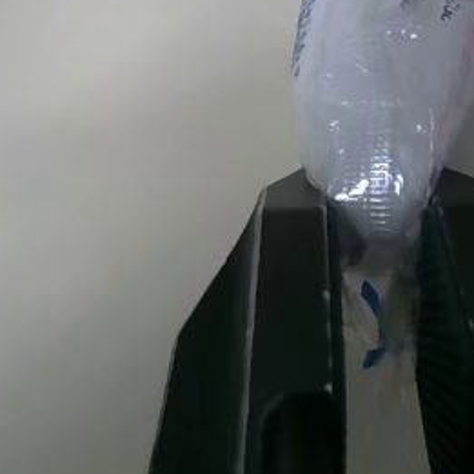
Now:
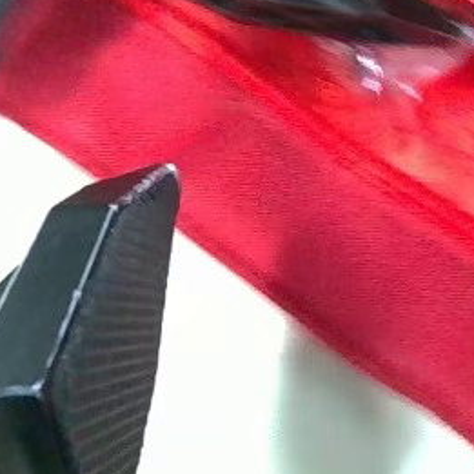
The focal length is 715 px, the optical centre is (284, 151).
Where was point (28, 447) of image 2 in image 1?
on the gripper
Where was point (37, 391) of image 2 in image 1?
on the gripper
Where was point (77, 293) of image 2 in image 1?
on the gripper
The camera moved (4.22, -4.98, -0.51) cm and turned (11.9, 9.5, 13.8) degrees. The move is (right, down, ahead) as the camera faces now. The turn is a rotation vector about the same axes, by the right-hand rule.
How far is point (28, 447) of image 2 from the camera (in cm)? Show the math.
Same point in image 1: it moves with the camera, so can't triangulate
Depth by eye: about 6.0 cm
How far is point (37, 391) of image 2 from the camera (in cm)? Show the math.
Same point in image 1: it moves with the camera, so can't triangulate
Depth by eye: about 5.8 cm
